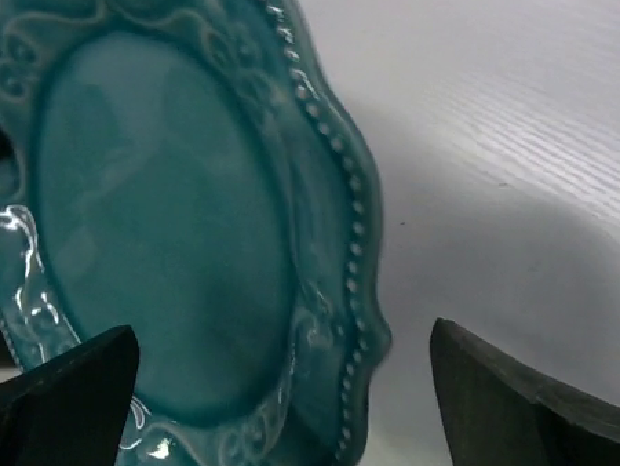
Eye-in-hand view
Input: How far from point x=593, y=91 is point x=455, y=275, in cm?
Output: 9.6 centimeters
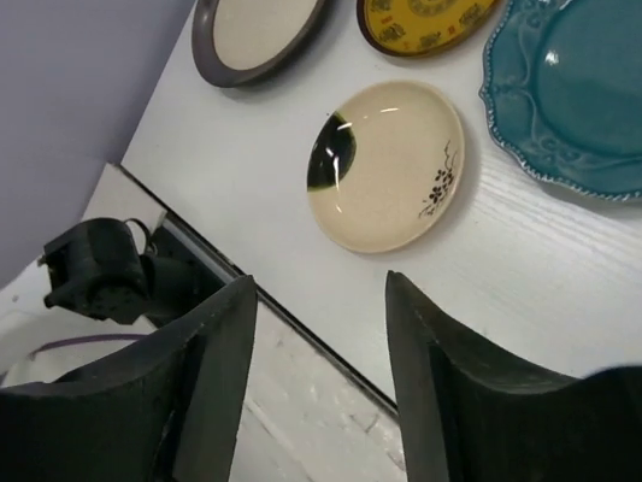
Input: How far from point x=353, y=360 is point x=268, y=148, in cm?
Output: 24.1 centimeters
